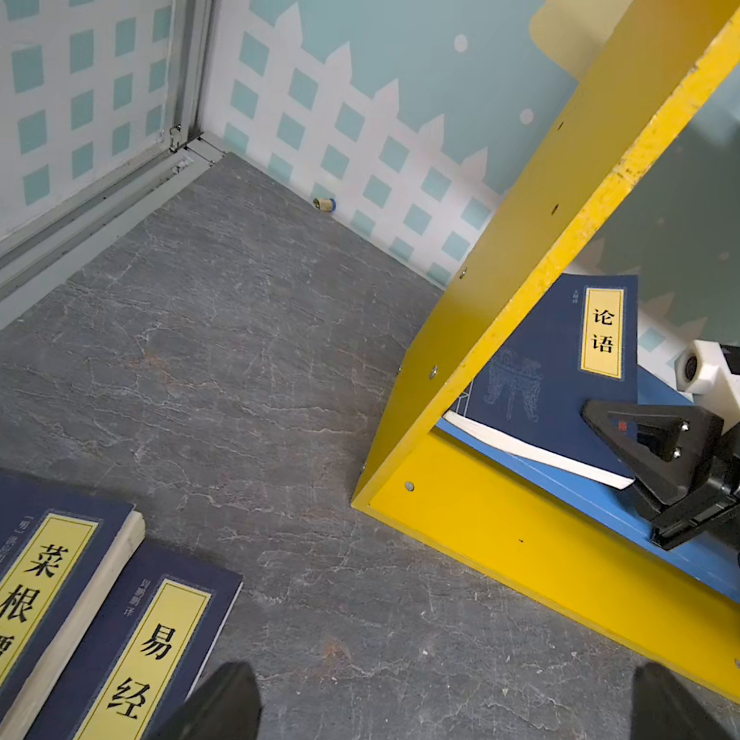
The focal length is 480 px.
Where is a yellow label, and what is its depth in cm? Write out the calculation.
Location: (111, 729)
Edges: (115, 666), (162, 693)
Size in the image = √((162 − 115)² + (693 − 666)²) = 54 px
Actual size ≈ 3.0 cm
Distance from the camera = focal length × actual size ÷ size in the image = 480 × 3.0 ÷ 54 = 26.7 cm
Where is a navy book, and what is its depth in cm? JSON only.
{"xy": [567, 357], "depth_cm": 36.0}
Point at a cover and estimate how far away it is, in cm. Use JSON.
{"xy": [1, 541], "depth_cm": 26.5}
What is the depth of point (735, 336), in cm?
66.8
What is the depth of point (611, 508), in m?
0.35
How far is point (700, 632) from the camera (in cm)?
53.6
